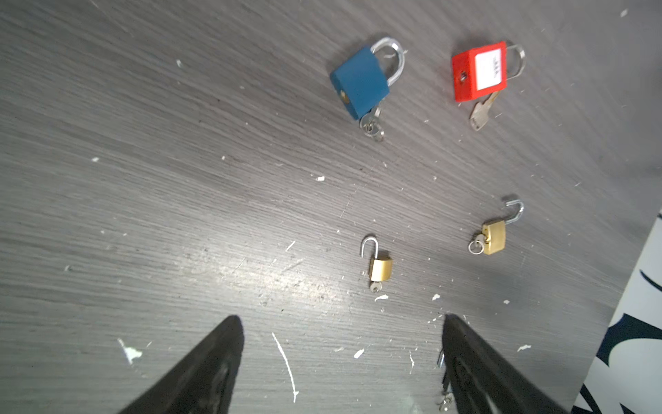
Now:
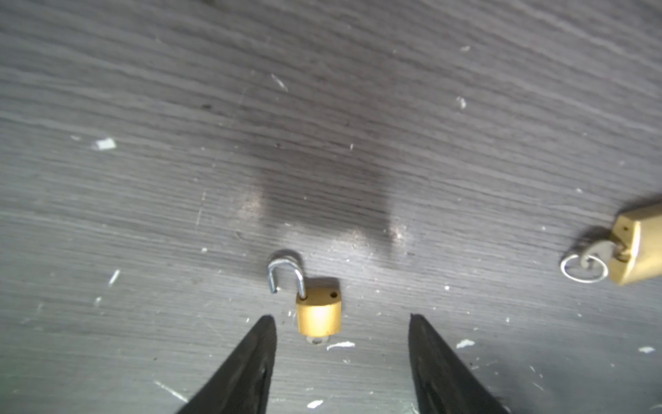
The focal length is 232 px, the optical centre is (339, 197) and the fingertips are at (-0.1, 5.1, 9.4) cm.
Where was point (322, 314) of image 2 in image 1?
[382, 265]
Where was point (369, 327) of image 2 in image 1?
[396, 284]
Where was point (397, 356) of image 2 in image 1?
[406, 306]
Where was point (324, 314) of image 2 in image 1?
[382, 266]
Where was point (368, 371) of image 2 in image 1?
[391, 320]
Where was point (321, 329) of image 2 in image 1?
[380, 276]
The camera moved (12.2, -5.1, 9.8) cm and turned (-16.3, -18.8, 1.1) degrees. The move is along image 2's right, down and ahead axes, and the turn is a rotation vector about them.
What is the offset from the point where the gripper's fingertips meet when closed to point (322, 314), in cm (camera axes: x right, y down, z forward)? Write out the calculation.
Same point in image 1: (382, 265)
Lens distortion: small
Corrected for the turn = (382, 265) rotated by (16.3, 18.8, -1.1) degrees = (466, 199)
Parallax in x = 466 - 322 = 144 px
Pixels from centre = 466 - 339 = 127 px
Depth = (focal length * move right - pixels from centre * move ahead) / parallax = (232 * 12.2 - 127 * 9.8) / 144 = (2830.4 - 1244.6) / 144 = 1585.8 / 144 = 11.0 cm
Right of the camera ~ -0.8 cm
Down from the camera ~ 5.2 cm
From the fingertips = (right, down, depth) - fingertips = (-0.8, 5.2, 11.0) - (-0.1, 5.1, 9.4) = (-0.7, 0.1, 1.6) cm
Is that point where the fingertips would close? maybe
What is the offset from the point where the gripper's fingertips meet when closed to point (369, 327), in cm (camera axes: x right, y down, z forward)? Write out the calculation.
Same point in image 1: (396, 284)
Lens distortion: small
Corrected for the turn = (396, 284) rotated by (16.3, 18.8, -1.1) degrees = (482, 219)
Parallax in x = 482 - 369 = 113 px
Pixels from centre = 482 - 339 = 143 px
Depth = (focal length * move right - pixels from centre * move ahead) / parallax = (232 * 12.2 - 143 * 9.8) / 113 = (2830.4 - 1401.4) / 113 = 1429 / 113 = 12.6 cm
Right of the camera ~ 1.6 cm
Down from the camera ~ 6.6 cm
From the fingertips = (right, down, depth) - fingertips = (1.6, 6.6, 12.6) - (-0.1, 5.1, 9.4) = (1.7, 1.5, 3.2) cm
Is that point where the fingertips would close? no
